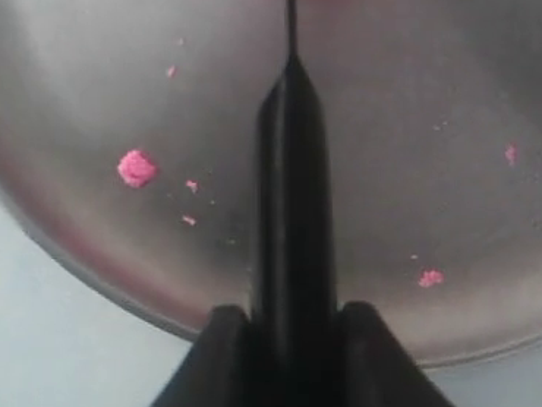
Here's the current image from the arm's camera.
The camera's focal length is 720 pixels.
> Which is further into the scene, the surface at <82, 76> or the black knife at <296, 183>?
The surface at <82, 76> is farther.
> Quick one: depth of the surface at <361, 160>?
Approximately 21.2 cm.
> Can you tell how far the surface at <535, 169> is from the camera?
21.2 cm or so.
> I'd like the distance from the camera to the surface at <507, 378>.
21.3 cm.
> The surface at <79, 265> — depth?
20.7 cm, roughly.
